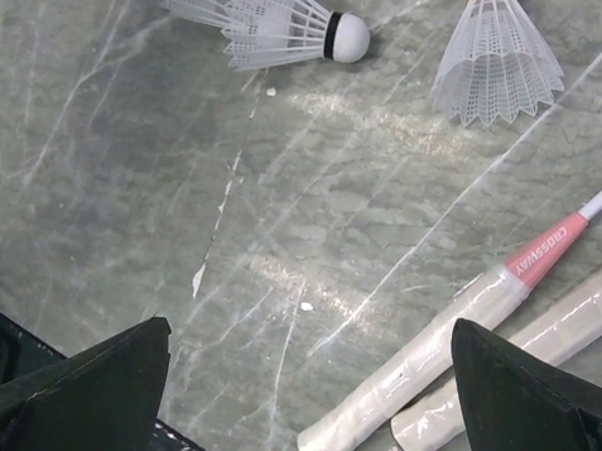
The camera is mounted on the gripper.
Compared with the fingertips, the long white tube at (489, 300) sits off to the side by 9 cm to the right.
Centering the tool tip on the white feather shuttlecock at (500, 68) calls for a sideways translation of 10 cm to the right.
Along the tool axis, the long white tube at (489, 300) sits beyond the tool tip by 7 cm.
